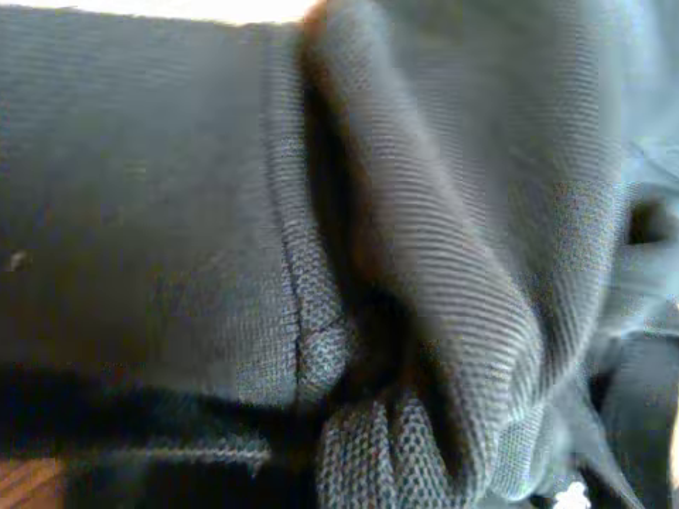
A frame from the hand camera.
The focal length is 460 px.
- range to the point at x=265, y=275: 8.5 cm
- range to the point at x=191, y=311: 8.4 cm
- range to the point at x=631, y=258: 13.6 cm
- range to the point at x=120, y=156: 8.4 cm
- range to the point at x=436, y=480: 6.3 cm
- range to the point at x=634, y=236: 14.6 cm
